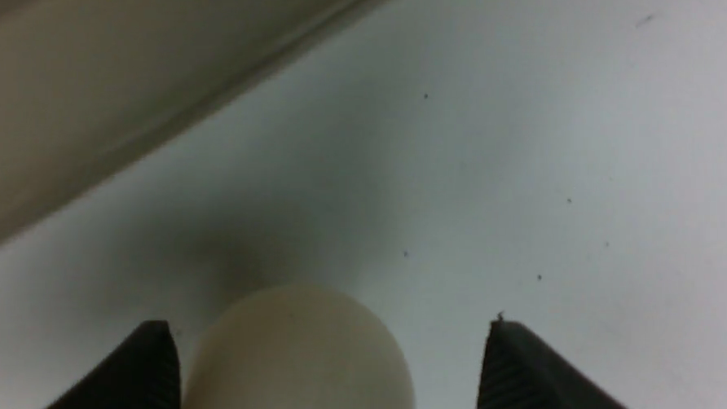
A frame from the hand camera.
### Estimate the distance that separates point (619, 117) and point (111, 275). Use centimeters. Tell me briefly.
Between point (619, 117) and point (111, 275), the distance is 11.6 centimeters.

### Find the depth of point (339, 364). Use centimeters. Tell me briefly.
In camera coordinates, point (339, 364) has a depth of 11.3 centimeters.

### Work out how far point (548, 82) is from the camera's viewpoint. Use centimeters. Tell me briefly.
The estimated depth of point (548, 82) from the camera is 16.9 centimeters.

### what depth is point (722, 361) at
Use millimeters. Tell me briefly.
The distance between the lens and point (722, 361) is 169 millimeters.

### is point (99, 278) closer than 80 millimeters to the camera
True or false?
false

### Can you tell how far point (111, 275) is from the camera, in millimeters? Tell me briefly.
From the viewpoint of this photo, point (111, 275) is 140 millimeters away.

